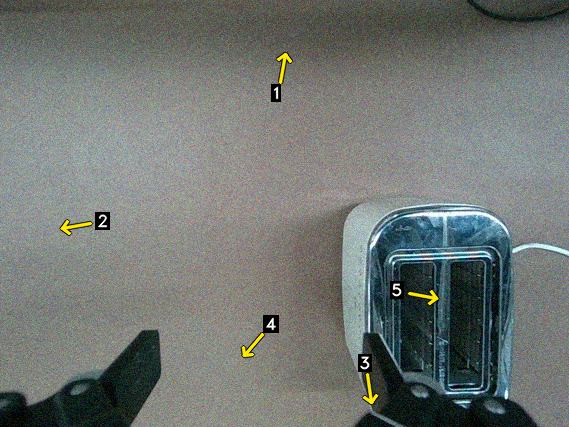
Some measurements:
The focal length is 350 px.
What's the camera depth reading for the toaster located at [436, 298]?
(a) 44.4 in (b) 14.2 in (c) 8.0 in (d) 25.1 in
b
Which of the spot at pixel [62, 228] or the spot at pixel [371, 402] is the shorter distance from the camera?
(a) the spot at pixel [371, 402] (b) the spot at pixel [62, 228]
a
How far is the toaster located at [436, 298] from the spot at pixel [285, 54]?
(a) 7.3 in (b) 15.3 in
b
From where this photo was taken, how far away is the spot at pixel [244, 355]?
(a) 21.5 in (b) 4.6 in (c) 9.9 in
a
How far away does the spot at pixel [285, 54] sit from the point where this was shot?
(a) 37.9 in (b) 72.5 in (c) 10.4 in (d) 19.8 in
d
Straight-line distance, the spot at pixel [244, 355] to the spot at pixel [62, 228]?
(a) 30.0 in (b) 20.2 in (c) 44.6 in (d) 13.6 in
d
